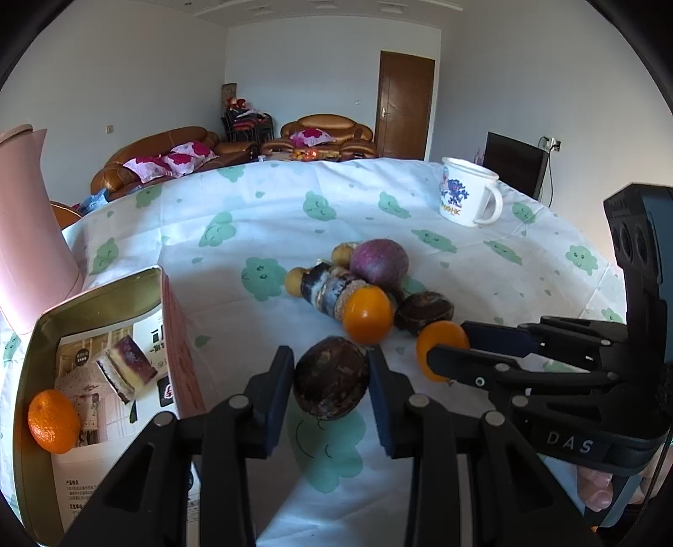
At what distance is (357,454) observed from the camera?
0.392ft

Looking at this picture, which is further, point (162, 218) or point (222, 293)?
point (162, 218)

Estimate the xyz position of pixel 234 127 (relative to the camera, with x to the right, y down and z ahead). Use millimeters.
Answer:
(-1432, -2436, 3161)

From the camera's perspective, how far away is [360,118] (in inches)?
134.46

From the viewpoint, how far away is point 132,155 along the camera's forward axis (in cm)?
171.9

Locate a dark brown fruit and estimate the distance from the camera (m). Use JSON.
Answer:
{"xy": [331, 379], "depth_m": 0.103}

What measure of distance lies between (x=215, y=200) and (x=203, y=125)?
391.3 centimetres

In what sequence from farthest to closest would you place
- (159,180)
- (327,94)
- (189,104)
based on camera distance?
(327,94) > (189,104) > (159,180)

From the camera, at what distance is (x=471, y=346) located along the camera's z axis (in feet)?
0.500

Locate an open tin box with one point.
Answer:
[38, 337]

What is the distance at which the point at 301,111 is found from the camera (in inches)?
134.07

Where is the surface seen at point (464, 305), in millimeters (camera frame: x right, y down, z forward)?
(126, 16, 217)

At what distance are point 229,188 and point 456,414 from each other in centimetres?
36.6

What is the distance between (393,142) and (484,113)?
1905 mm

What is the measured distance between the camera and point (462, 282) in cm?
24.4

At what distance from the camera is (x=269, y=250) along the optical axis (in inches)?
10.81

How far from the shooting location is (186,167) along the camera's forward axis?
2.023 m

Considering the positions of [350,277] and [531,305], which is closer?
[350,277]

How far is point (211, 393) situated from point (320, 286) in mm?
107
